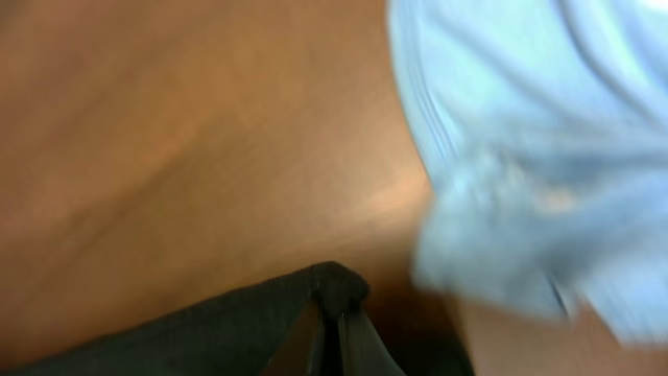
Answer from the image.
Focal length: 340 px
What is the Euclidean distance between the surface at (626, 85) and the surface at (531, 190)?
about 7.5 centimetres
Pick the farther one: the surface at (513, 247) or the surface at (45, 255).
the surface at (45, 255)
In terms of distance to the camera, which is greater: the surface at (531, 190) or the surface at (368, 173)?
the surface at (368, 173)
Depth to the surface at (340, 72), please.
about 24.4 centimetres
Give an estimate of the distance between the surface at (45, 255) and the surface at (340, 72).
about 32.8 centimetres
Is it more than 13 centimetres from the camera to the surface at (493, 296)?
yes
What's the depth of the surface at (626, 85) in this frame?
about 18.7 centimetres
